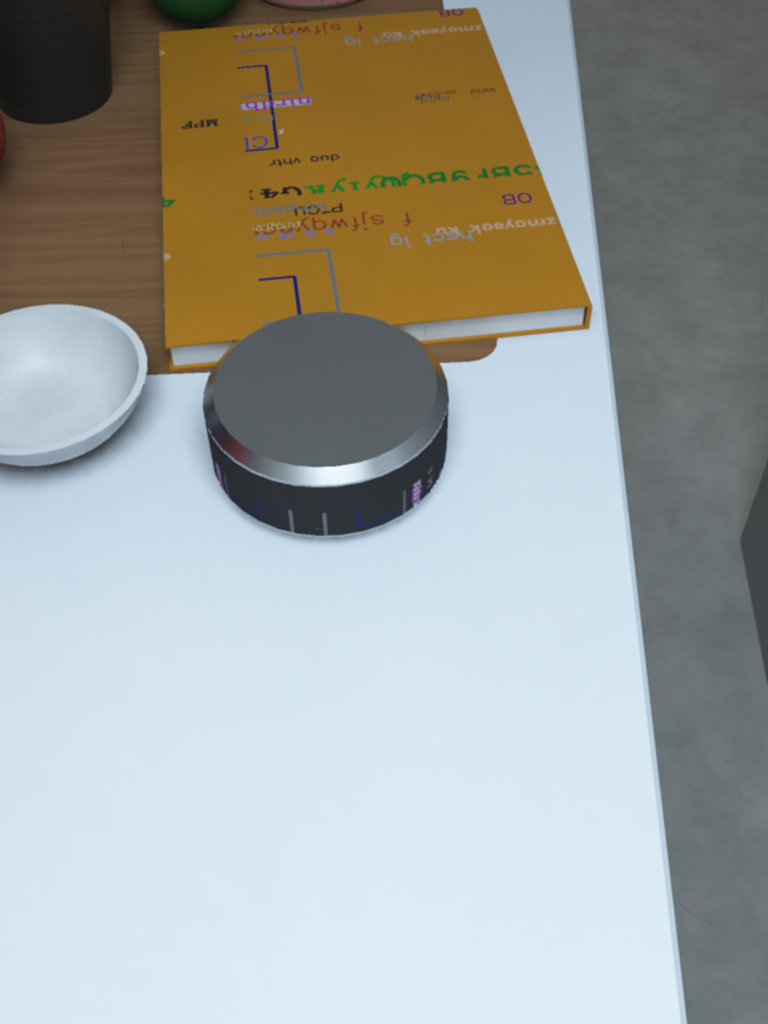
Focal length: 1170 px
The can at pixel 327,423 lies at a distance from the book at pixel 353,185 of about 6.7 inches.
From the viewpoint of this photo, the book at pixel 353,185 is 20.2 inches away.
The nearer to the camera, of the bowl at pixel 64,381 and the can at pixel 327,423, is the can.
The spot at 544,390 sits 17.6 inches from the camera.
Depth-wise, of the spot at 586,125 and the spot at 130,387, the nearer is the spot at 130,387.
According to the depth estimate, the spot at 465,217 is 19.6 inches from the camera.
